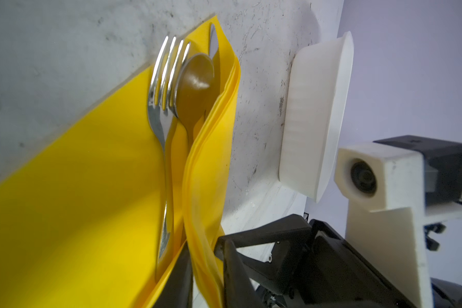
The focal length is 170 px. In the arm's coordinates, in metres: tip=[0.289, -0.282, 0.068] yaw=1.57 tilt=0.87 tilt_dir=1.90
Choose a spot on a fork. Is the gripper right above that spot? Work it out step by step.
Fork: at (161, 122)
Where the gripper would land: (157, 217)
Gap right in the picture ≈ 0.005 m
Gap up in the picture ≈ 0.063 m
Picture right, in the arm's axes = (cos(yaw), sin(yaw)) = (cos(1.57), sin(1.57)) = (0.001, 1.000)
Picture up, in the arm's axes = (-sin(yaw), cos(yaw)) = (-1.000, 0.001)
Move = gap right × picture right + gap up × picture up = 0.005 × (0.001, 1.000) + 0.063 × (-1.000, 0.001) = (-0.063, 0.005) m
Goal = tip + move = (0.289, -0.282) + (-0.063, 0.005) = (0.226, -0.277) m
Distance to move = √((-0.063)² + 0.005²) = 0.063 m
Lined up (within 0.02 m)? 0.063 ≥ 0.02, so no
